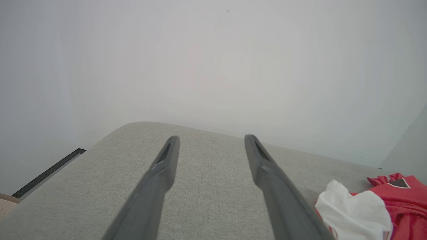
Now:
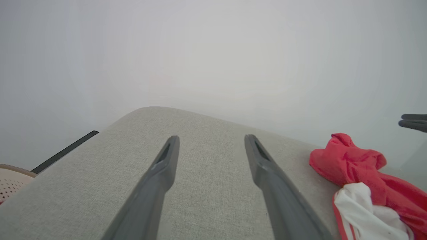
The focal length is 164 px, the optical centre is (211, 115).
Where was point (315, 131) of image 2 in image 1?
[298, 137]
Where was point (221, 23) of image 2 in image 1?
[203, 39]
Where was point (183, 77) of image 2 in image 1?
[168, 91]
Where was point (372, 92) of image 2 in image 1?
[346, 98]
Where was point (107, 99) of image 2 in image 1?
[91, 116]
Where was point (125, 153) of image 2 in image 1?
[111, 173]
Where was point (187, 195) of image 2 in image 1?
[174, 212]
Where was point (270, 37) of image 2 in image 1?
[249, 52]
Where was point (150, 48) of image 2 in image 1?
[135, 64]
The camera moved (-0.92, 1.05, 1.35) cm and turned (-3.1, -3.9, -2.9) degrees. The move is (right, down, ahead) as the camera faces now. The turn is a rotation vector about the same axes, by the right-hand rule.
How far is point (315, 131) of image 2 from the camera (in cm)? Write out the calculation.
Same point in image 1: (298, 137)
Lens distortion: small
Without the rotation = (298, 137) rotated by (3.1, 3.9, 2.9) degrees = (311, 134)
Shift in x = 311 - 315 = -4 px, too small to triangulate
Depth by eye ≈ 60.2 cm
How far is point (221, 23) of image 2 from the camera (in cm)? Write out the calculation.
Same point in image 1: (203, 39)
Lens distortion: small
Without the rotation = (203, 39) rotated by (3.1, 3.9, 2.9) degrees = (218, 28)
Shift in y = 28 - 23 = 5 px, too small to triangulate
Depth by eye ≈ 48.6 cm
